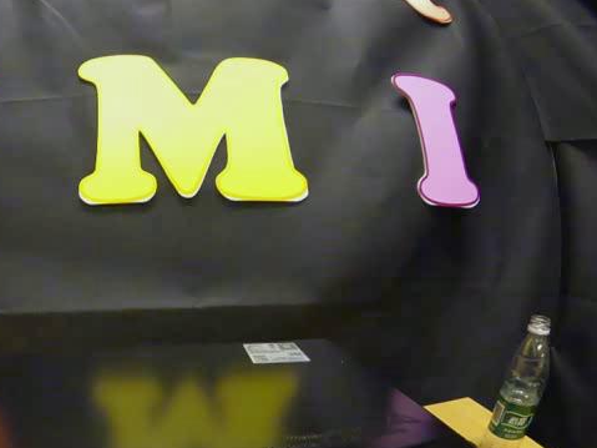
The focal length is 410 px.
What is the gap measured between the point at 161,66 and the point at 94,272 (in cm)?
37.9

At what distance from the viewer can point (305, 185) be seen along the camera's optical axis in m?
0.60

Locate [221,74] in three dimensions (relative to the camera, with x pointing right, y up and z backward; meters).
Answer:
(-0.096, 0.273, -0.593)

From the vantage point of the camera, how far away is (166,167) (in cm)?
52.8

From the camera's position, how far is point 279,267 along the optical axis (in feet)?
1.85

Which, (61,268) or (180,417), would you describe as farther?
(61,268)

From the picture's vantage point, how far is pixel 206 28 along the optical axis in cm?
61.1

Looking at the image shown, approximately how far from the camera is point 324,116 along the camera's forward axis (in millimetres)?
645

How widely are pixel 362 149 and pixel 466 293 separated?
350 mm

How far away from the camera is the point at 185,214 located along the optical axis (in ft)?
1.72

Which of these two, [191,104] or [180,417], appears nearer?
[180,417]

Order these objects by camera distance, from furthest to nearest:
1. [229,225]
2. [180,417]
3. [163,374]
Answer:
[229,225]
[163,374]
[180,417]

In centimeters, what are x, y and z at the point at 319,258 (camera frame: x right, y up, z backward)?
(3.1, -5.6, -58.9)

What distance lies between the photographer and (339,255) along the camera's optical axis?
0.60 metres

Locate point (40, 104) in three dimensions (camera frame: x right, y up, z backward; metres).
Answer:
(-0.345, 0.225, -0.477)

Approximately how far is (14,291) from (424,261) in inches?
25.29

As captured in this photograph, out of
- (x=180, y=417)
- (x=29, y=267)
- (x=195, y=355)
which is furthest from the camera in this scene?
(x=29, y=267)

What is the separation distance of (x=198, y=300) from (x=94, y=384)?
0.31 meters

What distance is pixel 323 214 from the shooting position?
1.981 ft

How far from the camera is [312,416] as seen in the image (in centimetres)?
18.7

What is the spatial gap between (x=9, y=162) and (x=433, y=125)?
71.5 cm

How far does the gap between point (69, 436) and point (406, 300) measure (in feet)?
1.95

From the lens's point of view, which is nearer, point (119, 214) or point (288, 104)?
point (119, 214)
